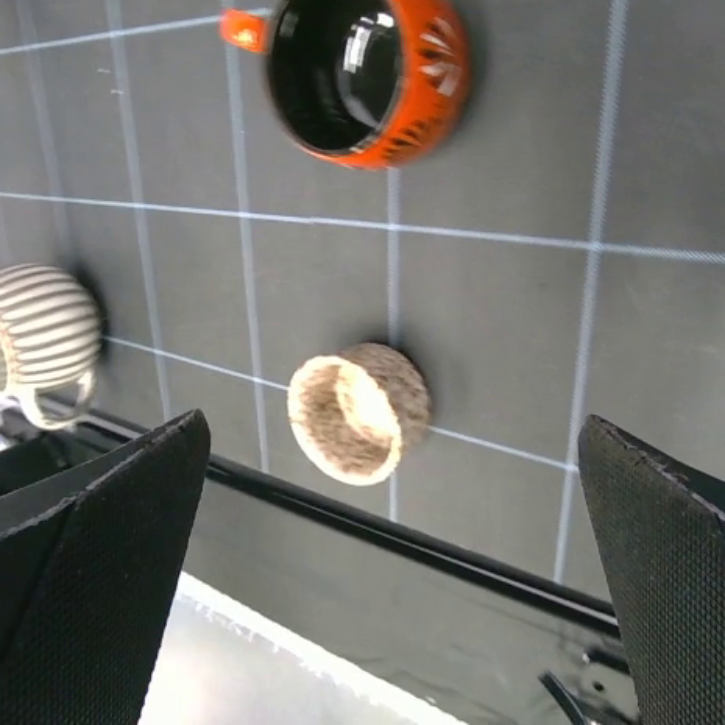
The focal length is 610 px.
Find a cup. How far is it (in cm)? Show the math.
Location: (24, 320)
Edges: (7, 268), (60, 428)
Size in the image = sqrt((60 - 7)^2 + (428 - 268)^2) = 169 px
Physical size: about 12.6 cm
Depth = focal length * physical size / size in the image = 610 * 12.6 / 169 = 45.5 cm
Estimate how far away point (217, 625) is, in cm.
51.8
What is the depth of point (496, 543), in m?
0.338
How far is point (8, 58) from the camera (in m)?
0.462
